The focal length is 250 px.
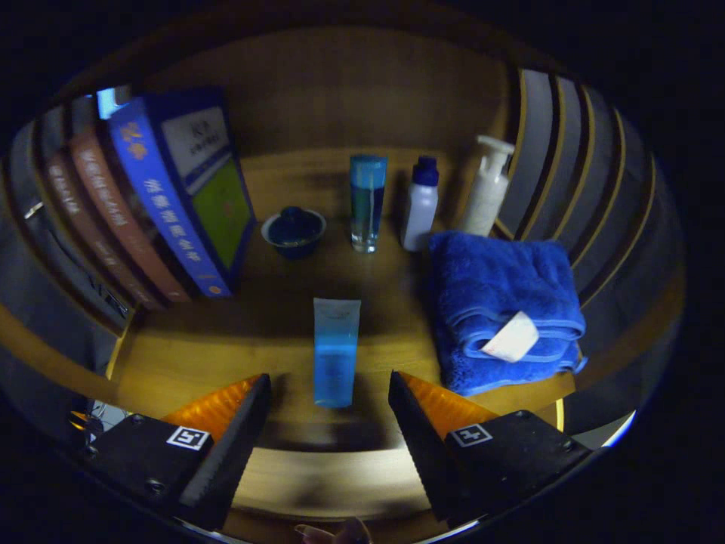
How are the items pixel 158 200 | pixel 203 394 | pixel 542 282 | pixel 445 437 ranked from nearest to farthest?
pixel 445 437 → pixel 158 200 → pixel 203 394 → pixel 542 282

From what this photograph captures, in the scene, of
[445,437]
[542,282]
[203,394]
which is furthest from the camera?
[542,282]

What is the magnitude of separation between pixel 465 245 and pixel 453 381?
0.437 ft

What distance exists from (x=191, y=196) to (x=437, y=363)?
0.282 metres

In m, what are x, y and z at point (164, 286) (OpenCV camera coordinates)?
(-0.225, 0.017, 0.216)

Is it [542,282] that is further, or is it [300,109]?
[300,109]

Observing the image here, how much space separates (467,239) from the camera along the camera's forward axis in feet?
0.702

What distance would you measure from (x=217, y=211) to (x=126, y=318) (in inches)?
7.53

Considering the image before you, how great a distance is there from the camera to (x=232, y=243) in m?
0.263

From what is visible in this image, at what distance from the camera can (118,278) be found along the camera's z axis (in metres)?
0.171

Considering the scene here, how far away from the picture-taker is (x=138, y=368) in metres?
0.167

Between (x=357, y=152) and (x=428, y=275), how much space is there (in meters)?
0.199

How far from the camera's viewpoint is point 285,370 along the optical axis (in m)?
0.198

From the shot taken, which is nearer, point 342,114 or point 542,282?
point 542,282

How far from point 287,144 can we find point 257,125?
0.170ft

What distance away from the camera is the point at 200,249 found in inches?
7.64

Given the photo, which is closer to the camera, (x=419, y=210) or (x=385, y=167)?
(x=385, y=167)

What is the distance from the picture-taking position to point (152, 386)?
158 mm

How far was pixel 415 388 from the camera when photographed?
0.121 m

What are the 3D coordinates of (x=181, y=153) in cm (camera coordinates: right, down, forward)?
(-14.4, -11.7, 14.1)

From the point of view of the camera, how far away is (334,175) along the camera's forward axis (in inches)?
12.36

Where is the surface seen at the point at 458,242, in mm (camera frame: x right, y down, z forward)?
(88, -32, 214)

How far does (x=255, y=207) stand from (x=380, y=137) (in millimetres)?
215
